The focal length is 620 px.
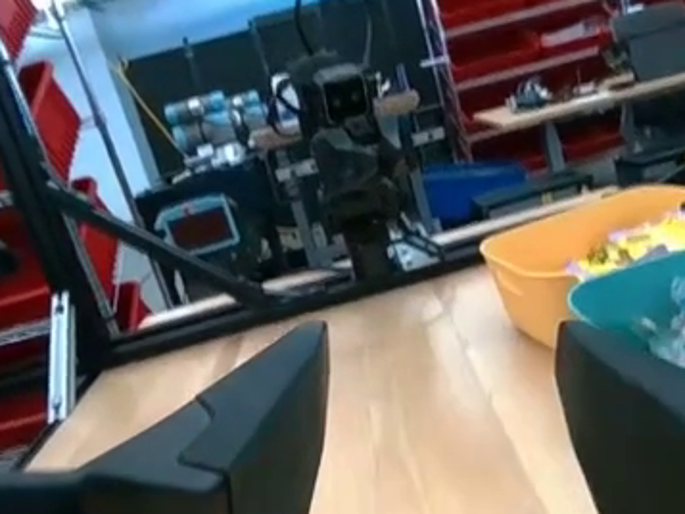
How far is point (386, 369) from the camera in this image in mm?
575

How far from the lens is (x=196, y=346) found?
2.548ft

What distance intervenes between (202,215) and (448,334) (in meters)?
2.19

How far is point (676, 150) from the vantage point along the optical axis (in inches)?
99.35

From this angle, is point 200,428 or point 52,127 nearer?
point 200,428

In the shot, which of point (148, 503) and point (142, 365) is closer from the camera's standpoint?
point (148, 503)

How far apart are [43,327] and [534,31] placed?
110.73 inches

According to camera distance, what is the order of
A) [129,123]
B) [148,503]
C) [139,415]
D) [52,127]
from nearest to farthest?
[148,503] < [139,415] < [52,127] < [129,123]

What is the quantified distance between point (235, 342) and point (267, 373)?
2.244 ft

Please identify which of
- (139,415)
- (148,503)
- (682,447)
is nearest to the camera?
(148,503)

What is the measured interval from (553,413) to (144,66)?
131.53 inches

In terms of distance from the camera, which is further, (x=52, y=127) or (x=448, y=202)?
(x=448, y=202)

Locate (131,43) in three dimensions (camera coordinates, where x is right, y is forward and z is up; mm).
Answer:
(-1223, 3647, 1248)

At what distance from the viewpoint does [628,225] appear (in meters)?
0.61

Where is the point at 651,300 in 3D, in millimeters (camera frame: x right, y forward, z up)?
(220, 429, -31)

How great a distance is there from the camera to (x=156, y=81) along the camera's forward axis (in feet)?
10.95

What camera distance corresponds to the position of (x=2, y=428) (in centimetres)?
180.0

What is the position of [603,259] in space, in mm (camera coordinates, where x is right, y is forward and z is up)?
(243, 562, -3)

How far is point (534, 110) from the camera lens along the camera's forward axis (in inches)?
107.93

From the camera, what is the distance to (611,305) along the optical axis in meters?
0.43

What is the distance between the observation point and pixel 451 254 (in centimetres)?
77.3

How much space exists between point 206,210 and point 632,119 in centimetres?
196.6

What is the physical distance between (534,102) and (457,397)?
8.718 feet
